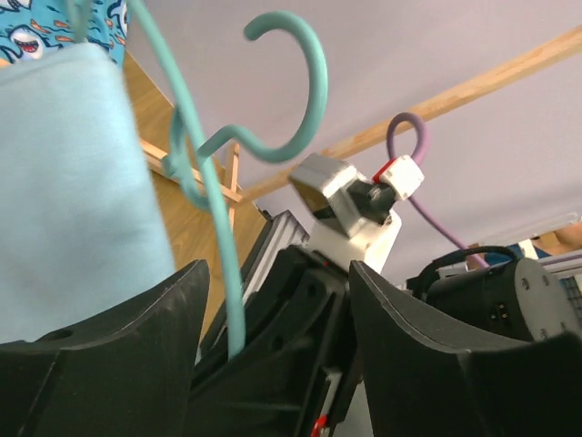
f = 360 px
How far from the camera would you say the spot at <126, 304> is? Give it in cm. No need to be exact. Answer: About 10 centimeters.
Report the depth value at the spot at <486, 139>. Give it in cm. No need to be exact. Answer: About 61 centimeters.
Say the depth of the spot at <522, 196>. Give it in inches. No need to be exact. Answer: About 26 inches.
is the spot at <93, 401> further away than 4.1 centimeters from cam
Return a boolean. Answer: True
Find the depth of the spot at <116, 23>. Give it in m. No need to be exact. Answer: About 0.50 meters.
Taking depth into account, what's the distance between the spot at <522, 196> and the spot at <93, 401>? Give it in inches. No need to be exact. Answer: About 30 inches.
